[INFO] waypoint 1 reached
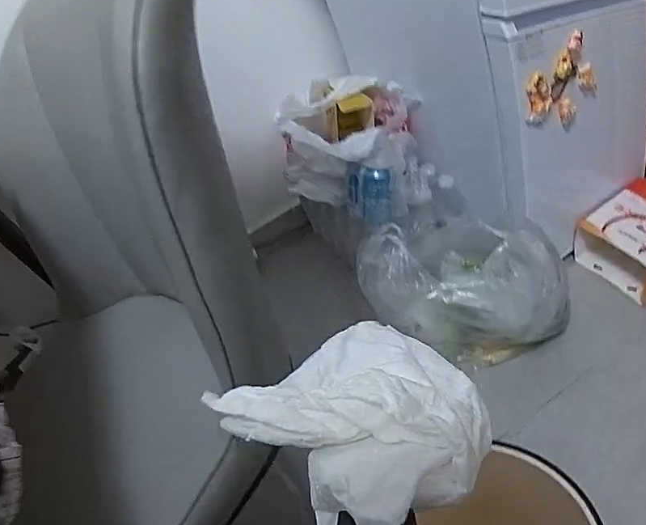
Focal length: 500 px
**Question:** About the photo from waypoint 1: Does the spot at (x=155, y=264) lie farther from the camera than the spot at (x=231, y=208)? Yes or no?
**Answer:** Yes

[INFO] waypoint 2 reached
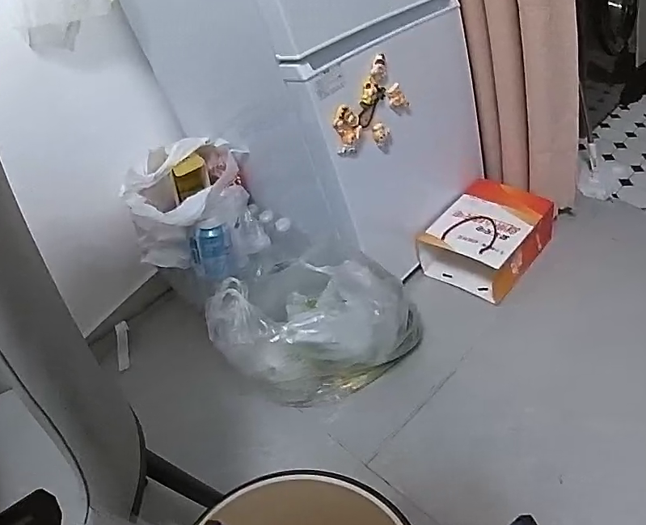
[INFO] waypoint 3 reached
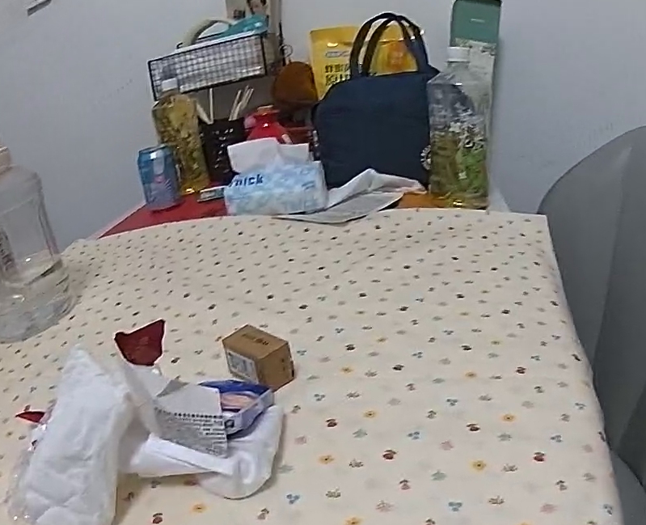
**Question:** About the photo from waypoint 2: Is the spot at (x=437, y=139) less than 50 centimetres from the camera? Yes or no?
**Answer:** No

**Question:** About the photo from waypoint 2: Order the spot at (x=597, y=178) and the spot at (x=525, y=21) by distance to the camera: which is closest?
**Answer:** The spot at (x=525, y=21) is nearer.

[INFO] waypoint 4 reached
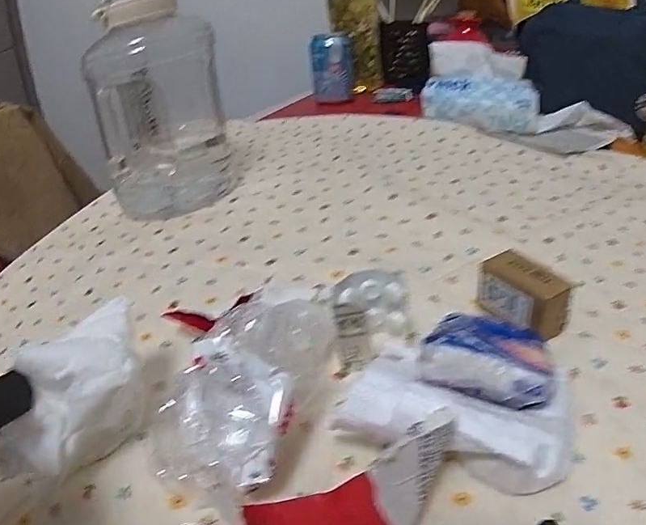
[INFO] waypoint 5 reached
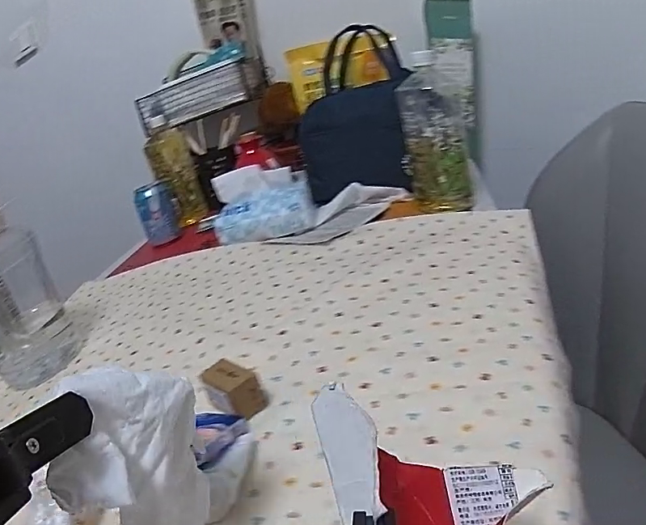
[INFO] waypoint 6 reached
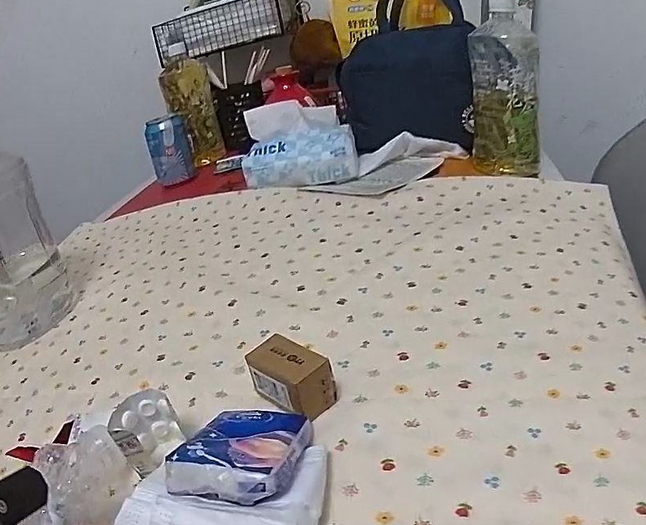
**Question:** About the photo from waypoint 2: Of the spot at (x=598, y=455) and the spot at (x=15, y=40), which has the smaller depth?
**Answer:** The spot at (x=598, y=455) is nearer the lens.

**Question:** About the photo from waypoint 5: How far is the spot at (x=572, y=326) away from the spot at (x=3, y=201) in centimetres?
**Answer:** Around 156.7 centimetres.

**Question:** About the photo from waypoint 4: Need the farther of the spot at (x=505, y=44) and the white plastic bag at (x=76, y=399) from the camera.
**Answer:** It's the spot at (x=505, y=44).

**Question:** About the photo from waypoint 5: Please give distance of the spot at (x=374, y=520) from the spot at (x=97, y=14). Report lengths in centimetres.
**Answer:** ~134.1 centimetres

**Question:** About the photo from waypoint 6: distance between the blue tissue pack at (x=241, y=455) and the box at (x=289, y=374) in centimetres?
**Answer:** About 6.3 centimetres, straight-line.

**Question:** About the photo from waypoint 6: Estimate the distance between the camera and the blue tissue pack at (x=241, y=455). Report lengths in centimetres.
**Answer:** It's 20.6 centimetres away.

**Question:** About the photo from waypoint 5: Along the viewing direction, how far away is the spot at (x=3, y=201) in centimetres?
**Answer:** 134.7 centimetres.

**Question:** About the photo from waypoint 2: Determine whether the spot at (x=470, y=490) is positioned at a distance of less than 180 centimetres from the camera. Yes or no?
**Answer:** Yes

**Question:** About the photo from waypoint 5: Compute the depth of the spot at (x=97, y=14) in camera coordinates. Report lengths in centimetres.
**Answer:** Looks like 107.0 centimetres.

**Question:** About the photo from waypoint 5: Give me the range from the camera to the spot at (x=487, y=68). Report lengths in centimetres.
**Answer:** Close to 97.6 centimetres.

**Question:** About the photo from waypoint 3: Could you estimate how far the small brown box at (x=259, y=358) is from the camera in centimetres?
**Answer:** That's 32.7 centimetres.

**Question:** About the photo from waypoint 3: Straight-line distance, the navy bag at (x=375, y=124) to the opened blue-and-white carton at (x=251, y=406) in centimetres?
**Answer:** Close to 56.6 centimetres.

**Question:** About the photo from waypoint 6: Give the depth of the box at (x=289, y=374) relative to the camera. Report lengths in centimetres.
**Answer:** Maybe 26.1 centimetres.

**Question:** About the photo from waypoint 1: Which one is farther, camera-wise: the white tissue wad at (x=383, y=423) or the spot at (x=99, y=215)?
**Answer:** I'd go with the spot at (x=99, y=215).

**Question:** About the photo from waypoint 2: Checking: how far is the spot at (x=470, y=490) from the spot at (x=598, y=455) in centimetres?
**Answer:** About 23.7 centimetres.

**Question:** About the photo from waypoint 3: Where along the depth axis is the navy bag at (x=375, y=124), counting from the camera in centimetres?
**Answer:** I'd say 74.6 centimetres.

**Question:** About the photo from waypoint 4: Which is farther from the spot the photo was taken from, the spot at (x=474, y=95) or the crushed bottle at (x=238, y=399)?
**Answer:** That would be the spot at (x=474, y=95).

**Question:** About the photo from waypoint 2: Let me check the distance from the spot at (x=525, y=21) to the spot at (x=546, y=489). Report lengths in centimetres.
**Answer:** Approximately 87.5 centimetres.

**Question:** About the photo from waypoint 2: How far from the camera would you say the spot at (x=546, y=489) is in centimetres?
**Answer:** 69.0 centimetres.

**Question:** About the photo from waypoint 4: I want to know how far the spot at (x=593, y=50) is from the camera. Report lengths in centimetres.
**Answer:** Depth: 56.0 centimetres.

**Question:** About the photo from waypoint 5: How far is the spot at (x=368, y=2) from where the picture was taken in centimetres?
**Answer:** Roughly 97.1 centimetres from the viewpoint.

